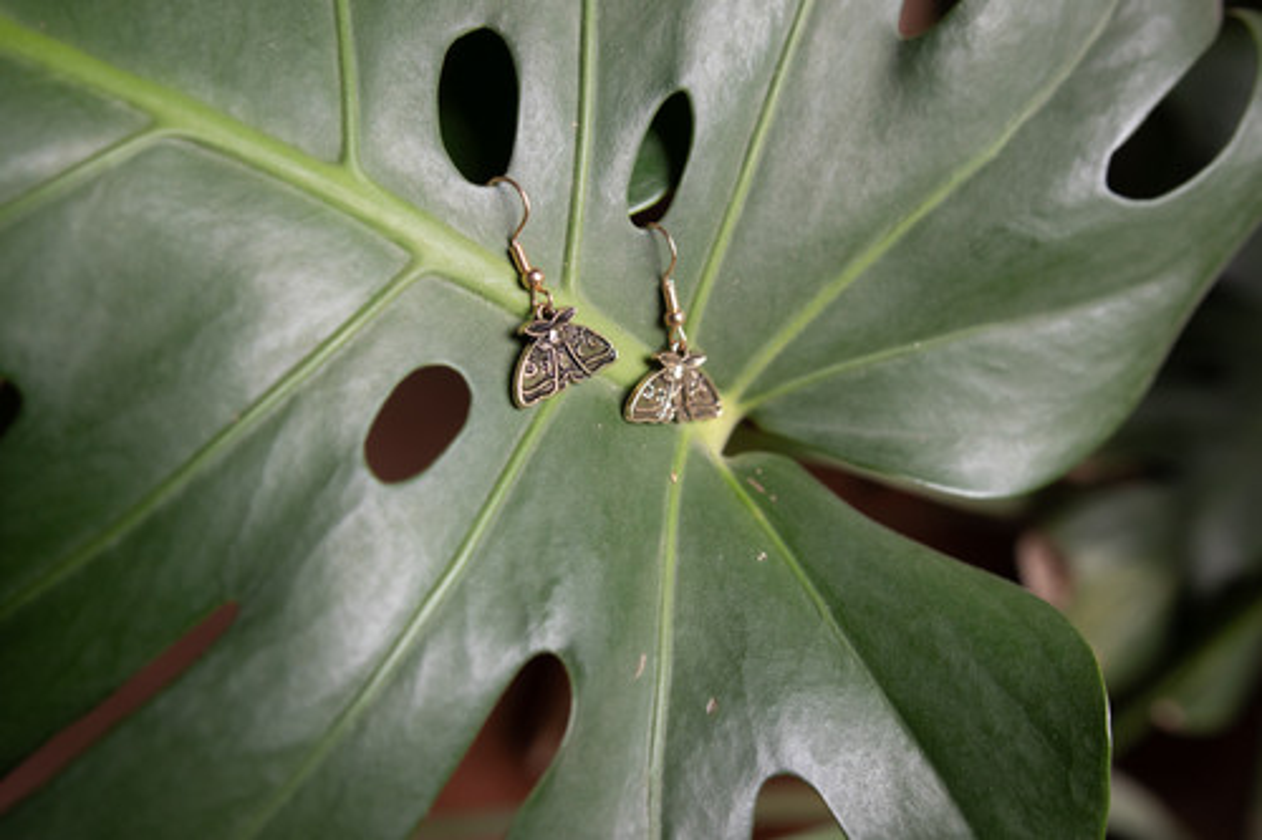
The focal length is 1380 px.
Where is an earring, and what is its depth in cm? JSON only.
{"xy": [548, 331], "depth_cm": 25.7}
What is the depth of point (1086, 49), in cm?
27.7
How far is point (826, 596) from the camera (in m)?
0.279
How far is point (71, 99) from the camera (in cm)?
22.0
